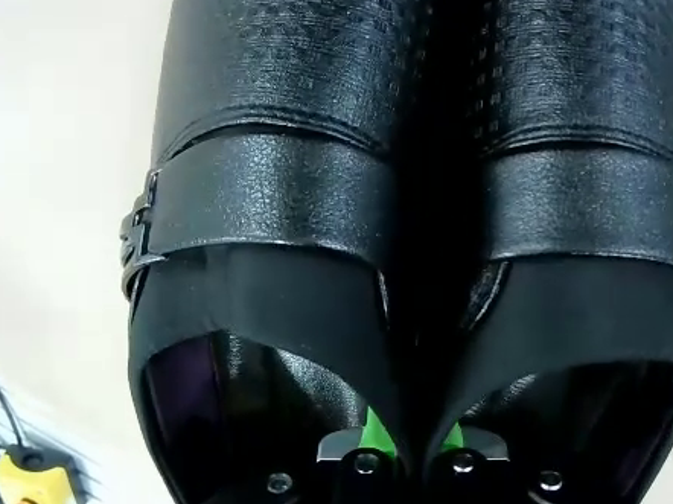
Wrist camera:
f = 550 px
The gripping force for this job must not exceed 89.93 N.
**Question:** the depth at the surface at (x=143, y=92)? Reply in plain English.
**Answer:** About 0.20 metres from the camera.

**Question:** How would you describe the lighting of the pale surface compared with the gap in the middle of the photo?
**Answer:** The pale surface is brightly lit, whereas the gap in the middle is in very deep shadow.

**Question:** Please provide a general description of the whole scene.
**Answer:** A pair of black shoes with straps lies side by side on a pale surface, and a metal buckle is visible on the left. At the bottom edge, dark gripper parts with screws and green pieces extend into view. A yellow object with a dark cable is partly visible in the lower left corner.

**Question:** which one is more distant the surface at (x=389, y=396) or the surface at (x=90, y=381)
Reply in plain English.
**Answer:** The surface at (x=90, y=381).

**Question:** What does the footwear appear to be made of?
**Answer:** It appears to be made of leather or a leather-like material.

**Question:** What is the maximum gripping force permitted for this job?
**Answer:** The maximum permitted gripping force is 89.93 N.

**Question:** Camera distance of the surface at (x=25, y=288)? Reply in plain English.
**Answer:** Close to 0.25 metres.

